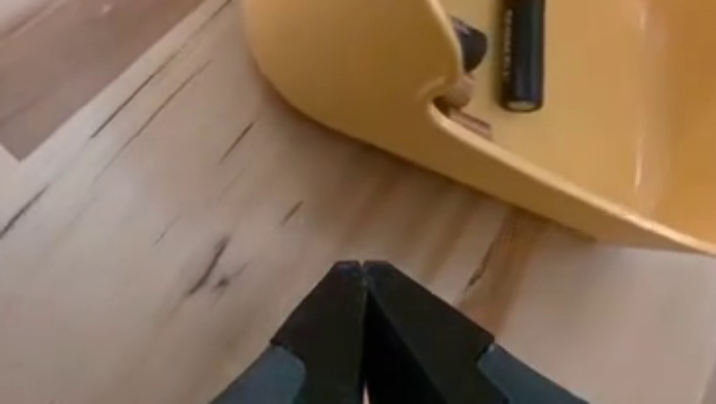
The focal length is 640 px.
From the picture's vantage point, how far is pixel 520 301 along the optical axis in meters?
0.166

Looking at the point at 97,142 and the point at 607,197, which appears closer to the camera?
the point at 97,142

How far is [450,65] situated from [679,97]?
0.478 feet

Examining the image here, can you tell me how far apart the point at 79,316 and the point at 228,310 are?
27 mm

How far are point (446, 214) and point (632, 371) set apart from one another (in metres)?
0.080

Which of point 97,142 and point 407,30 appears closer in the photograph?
point 407,30

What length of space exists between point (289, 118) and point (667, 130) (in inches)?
5.03

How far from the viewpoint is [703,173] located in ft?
0.623

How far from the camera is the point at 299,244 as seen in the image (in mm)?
132

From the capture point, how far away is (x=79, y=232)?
0.108 meters

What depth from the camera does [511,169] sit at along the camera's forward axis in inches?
4.43

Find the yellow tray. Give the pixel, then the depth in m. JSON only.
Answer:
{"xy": [601, 42], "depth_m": 0.193}

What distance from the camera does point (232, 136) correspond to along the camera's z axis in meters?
0.126

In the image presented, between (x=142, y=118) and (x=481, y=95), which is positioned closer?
(x=142, y=118)

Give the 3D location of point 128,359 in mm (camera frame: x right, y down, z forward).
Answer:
(-41, 28, 110)

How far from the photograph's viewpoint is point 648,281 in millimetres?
197

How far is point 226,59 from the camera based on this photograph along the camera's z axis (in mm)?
128

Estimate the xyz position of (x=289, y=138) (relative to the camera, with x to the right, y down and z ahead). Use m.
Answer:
(-0.015, -0.014, 0.134)
